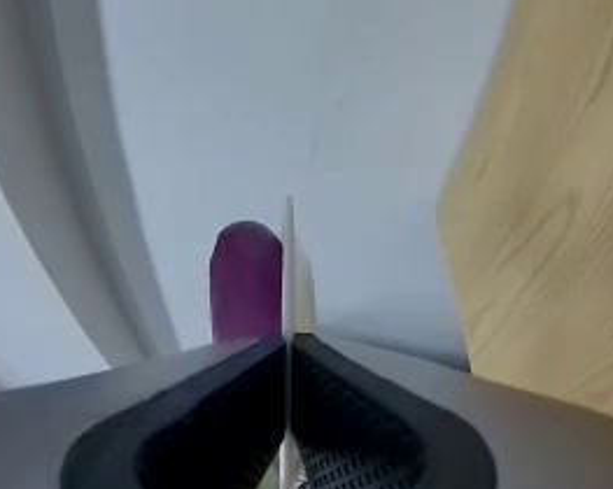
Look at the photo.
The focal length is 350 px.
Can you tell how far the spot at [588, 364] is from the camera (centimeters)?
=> 25 cm.
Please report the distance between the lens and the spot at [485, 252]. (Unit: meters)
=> 0.44 m.
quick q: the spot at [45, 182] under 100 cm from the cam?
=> Yes.
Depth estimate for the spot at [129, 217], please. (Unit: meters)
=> 0.75 m.
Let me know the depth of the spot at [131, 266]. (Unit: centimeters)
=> 89 cm.
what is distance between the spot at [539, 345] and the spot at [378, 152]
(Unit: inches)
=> 15 in.
